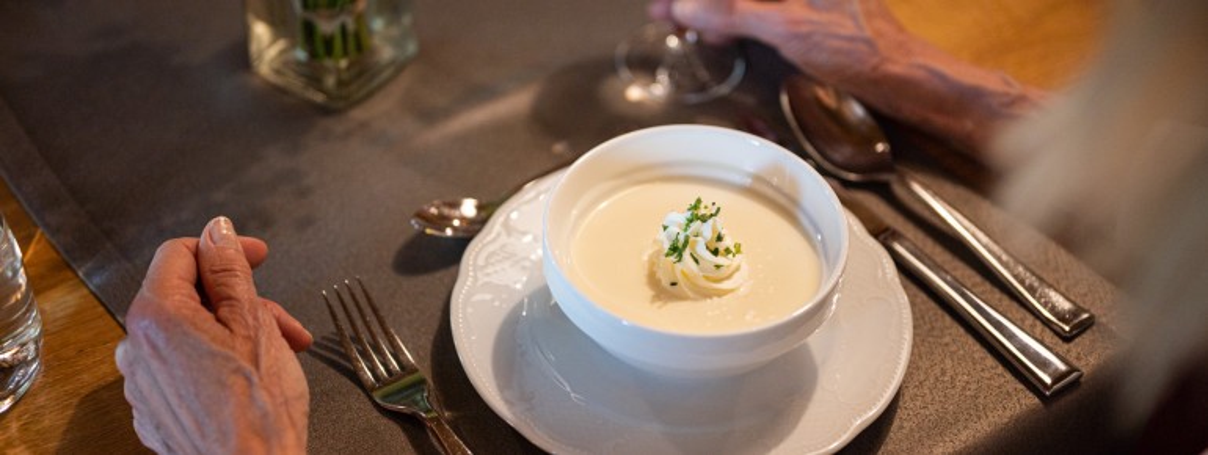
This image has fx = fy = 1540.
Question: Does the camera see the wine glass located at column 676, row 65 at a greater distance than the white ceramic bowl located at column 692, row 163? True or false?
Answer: True

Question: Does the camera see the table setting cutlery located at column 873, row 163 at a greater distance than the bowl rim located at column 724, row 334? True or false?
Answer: True

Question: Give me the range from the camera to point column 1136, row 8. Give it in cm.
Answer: Roughly 61.6 cm from the viewpoint.

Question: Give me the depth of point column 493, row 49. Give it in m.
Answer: About 0.855 m from the camera.

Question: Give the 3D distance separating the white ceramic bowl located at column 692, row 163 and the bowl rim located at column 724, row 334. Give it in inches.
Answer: Estimated: 4.9 in.

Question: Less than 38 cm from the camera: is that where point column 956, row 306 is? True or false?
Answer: False

